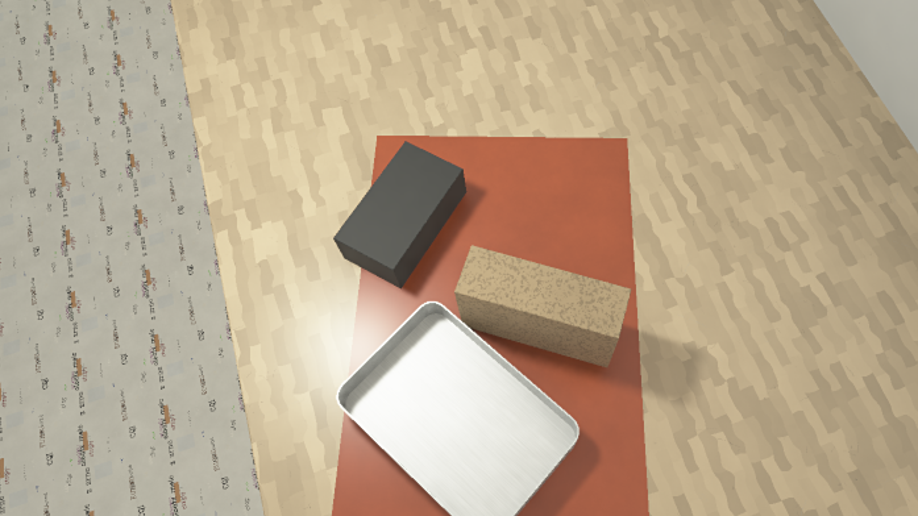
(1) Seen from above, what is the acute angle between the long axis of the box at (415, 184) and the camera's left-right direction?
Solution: Roughly 59°.
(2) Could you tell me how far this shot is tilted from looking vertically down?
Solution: Roughly 25°.
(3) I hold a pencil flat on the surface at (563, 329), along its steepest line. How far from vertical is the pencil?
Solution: Roughly 1°.
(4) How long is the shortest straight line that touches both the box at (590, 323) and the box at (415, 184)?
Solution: Roughly 83 mm.
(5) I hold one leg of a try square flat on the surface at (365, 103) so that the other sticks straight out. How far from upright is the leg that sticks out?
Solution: Roughly 0°.
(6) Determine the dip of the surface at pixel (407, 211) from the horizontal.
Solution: Roughly 0°.
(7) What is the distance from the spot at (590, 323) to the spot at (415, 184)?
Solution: Roughly 304 mm.
